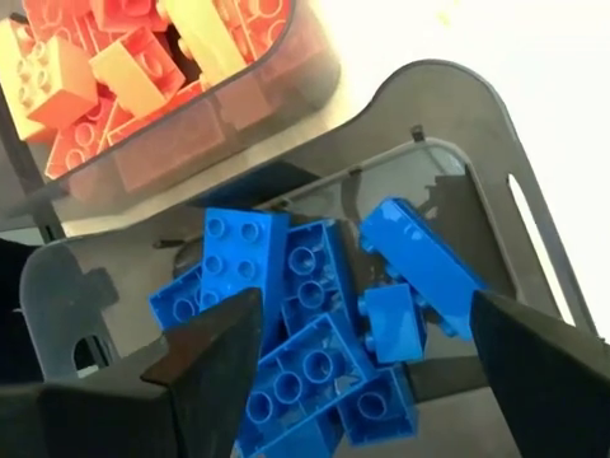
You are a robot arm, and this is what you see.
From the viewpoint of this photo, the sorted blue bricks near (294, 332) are 191 millimetres away.
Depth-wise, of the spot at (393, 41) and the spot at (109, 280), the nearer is the spot at (393, 41).
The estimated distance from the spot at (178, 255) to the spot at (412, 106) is 158 millimetres.
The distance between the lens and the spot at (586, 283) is 174 millimetres.
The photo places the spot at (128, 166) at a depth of 179 millimetres.
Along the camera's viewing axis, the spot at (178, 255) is 244 millimetres out.
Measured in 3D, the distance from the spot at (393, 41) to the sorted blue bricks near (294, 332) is 148 millimetres.
